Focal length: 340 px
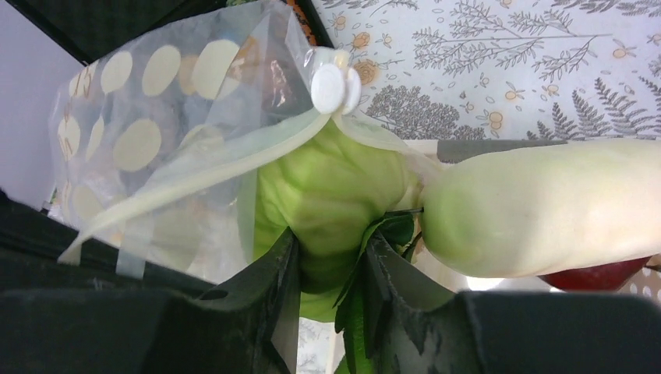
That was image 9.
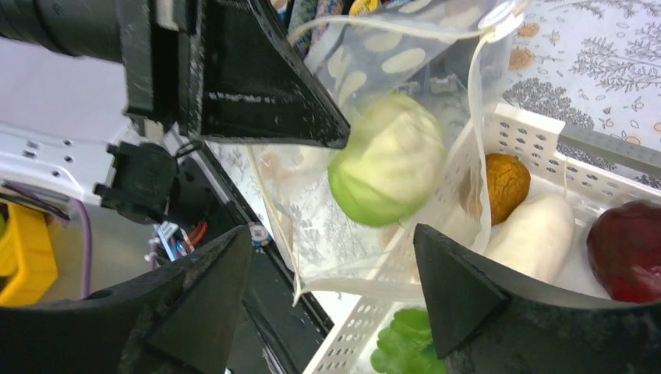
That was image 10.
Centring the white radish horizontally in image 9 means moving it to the left.
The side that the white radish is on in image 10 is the right.
